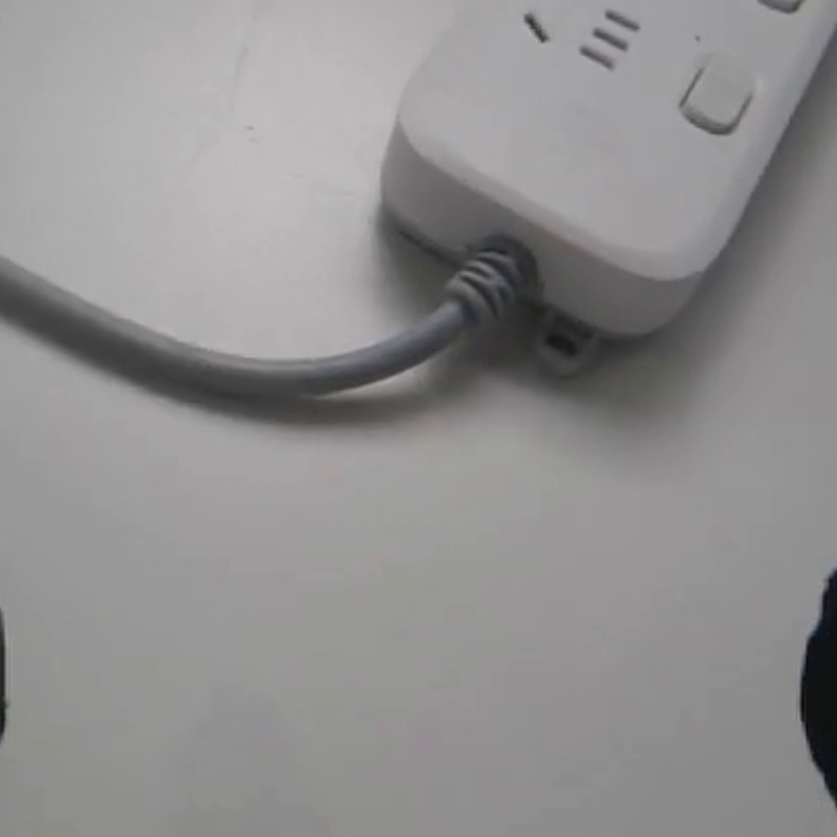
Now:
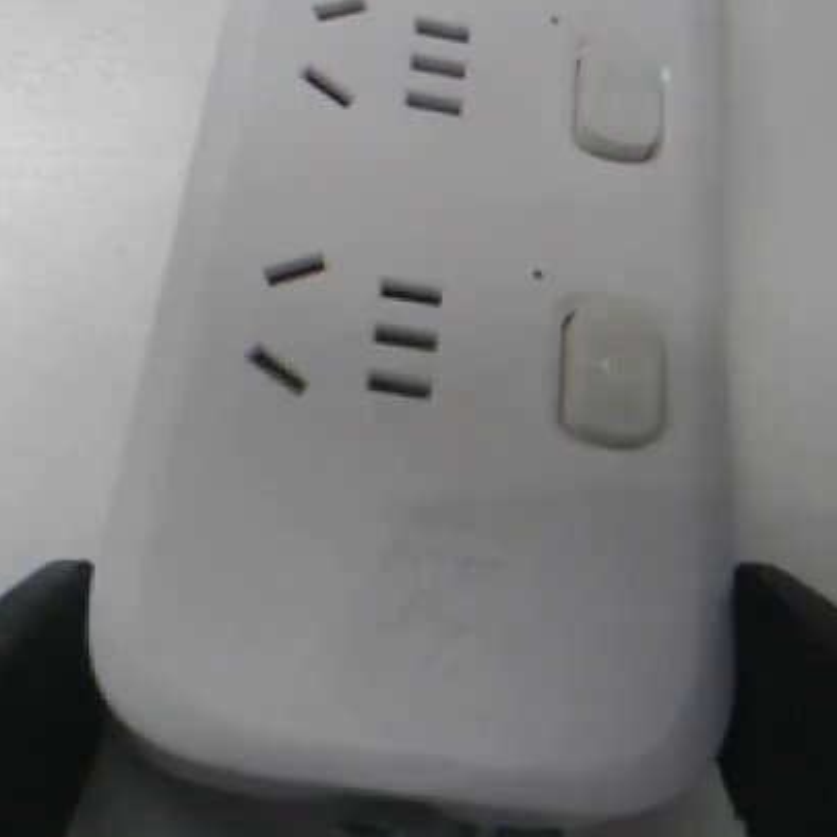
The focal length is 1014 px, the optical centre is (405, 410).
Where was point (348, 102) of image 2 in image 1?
out of view
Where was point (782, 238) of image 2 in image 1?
out of view
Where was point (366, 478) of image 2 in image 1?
[556, 98]
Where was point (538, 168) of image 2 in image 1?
[706, 11]
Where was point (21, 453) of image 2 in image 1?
[372, 98]
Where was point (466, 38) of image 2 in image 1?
out of view
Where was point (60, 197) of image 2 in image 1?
out of view
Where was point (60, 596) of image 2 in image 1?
on the gripper
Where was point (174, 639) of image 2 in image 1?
[442, 124]
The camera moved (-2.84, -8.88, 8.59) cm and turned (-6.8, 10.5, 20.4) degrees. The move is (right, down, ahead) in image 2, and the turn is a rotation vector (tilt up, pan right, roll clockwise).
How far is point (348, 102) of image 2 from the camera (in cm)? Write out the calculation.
Match in image 1: out of view, so can't triangulate
Depth by eye ≈ 12.1 cm
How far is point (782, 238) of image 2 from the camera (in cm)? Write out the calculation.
Match in image 1: out of view, so can't triangulate
Depth by eye ≈ 16.1 cm
